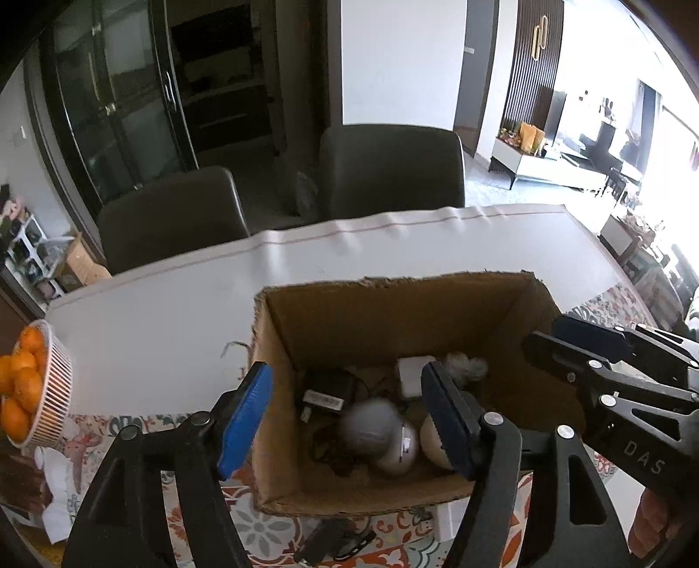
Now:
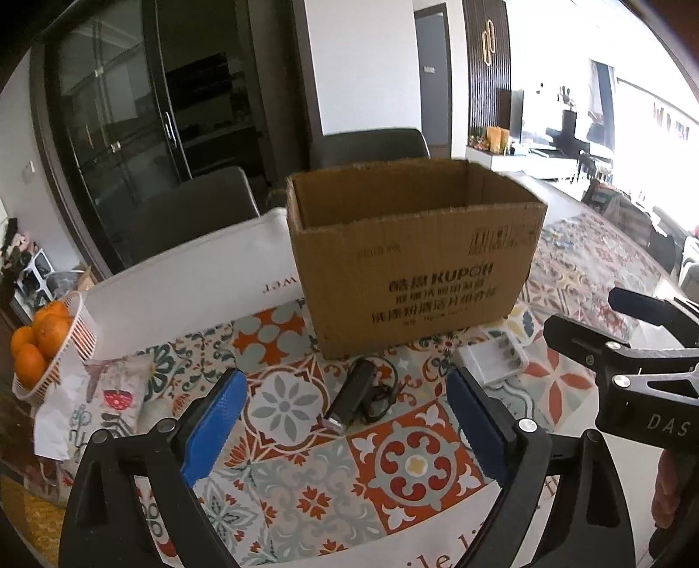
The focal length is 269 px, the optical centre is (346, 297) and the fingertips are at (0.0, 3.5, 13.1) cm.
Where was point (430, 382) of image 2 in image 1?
[402, 528]
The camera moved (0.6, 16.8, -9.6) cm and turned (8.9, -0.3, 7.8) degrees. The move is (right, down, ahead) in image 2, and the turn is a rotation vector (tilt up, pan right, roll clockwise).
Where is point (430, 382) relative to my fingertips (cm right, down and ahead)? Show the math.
Same point in image 1: (402, 528)
Lens distortion: too large to triangulate
Depth ~ 25.1 cm
Right of the camera ~ 8.5 cm
Down from the camera ~ 8.5 cm
From the fingertips = (right, down, depth) - fingertips = (8.5, 8.5, 25.1) - (0.0, 3.5, 13.1) = (8.5, 5.0, 12.0) cm
If I closed now, would that point be between the fingertips? no
